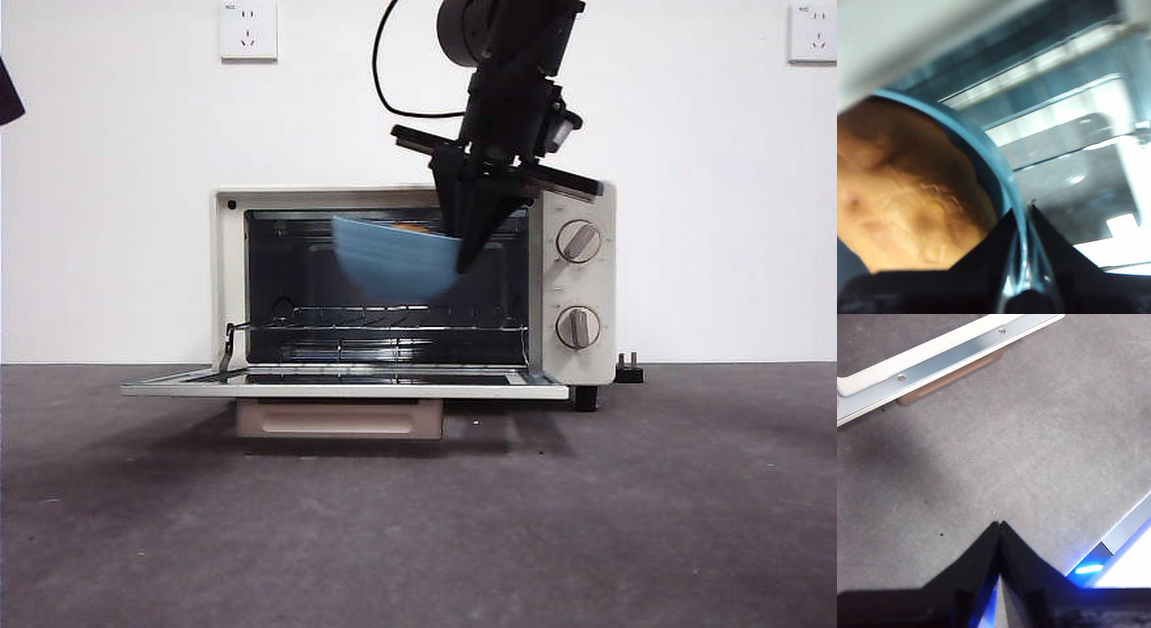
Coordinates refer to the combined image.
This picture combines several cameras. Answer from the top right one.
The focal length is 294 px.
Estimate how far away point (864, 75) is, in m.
0.16
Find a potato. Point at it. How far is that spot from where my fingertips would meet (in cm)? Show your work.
Where the fingertips would meet: at (1025, 212), depth ≈ 13.4 cm
Potato: at (896, 189), depth ≈ 10.6 cm
Ahead = object depth - fingertip depth = 10.6 - 13.4 = -2.8 cm
Right of the fingertips ≈ -4.6 cm
Down from the fingertips ≈ -1.4 cm
Distance = √(ahead² + right² + down²) = √((-2.8)² + (-4.6)² + (-1.4)²) = 5.6 cm
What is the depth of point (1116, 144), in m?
0.24
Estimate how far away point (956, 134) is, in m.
0.12
